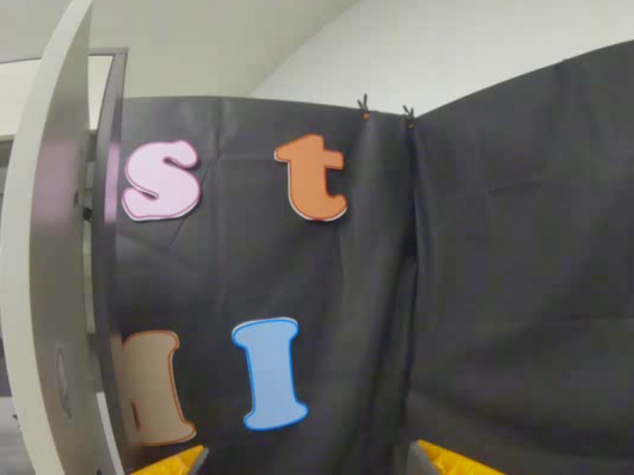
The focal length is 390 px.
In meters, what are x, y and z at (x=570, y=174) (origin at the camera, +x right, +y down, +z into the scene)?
(0.538, -0.174, 0.684)

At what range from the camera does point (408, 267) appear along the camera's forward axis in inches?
33.80

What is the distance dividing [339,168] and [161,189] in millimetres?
450

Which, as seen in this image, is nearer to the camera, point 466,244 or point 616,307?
point 616,307

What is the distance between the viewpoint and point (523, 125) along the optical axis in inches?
32.60

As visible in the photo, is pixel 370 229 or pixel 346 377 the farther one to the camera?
pixel 370 229

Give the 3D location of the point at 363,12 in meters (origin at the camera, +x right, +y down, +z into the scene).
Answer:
(0.287, -1.581, 1.953)

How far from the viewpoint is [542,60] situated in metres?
0.984

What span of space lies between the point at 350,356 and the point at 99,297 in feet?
1.842

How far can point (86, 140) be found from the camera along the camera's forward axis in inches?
13.68

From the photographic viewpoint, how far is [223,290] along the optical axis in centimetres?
78.5

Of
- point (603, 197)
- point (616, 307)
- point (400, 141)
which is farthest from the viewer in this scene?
point (400, 141)

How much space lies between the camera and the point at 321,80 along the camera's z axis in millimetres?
2111

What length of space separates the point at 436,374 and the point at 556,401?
26.8 cm

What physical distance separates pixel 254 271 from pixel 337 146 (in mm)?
490

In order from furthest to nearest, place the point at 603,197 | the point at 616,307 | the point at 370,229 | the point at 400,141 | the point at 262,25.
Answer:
the point at 262,25 → the point at 400,141 → the point at 370,229 → the point at 603,197 → the point at 616,307

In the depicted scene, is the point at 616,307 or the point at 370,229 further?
the point at 370,229

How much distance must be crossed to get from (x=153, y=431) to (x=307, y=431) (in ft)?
1.094

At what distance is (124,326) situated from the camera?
690mm

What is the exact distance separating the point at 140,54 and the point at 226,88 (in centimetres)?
89.8

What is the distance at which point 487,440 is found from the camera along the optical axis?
581mm

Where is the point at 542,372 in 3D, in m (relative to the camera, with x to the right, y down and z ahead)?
(0.407, 0.256, 0.554)

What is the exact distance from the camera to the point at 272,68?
284.3 cm
